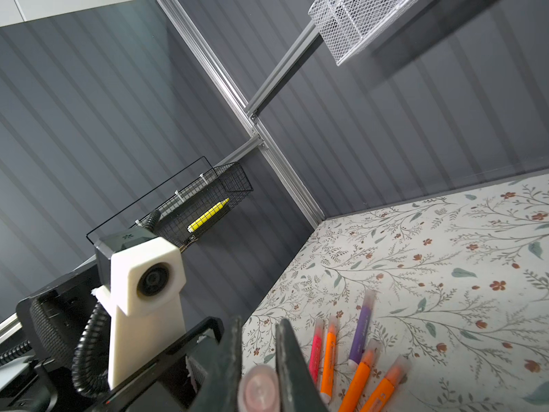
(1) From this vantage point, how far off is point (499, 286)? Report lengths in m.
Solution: Roughly 0.317 m from the viewpoint.
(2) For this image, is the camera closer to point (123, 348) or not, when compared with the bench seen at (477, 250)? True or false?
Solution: True.
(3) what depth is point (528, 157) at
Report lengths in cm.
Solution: Looks like 45.0 cm.
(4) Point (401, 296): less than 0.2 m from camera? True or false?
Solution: False.
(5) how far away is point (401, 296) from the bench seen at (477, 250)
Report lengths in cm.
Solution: 13.1 cm
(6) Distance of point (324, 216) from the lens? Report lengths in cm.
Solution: Roughly 90.2 cm.
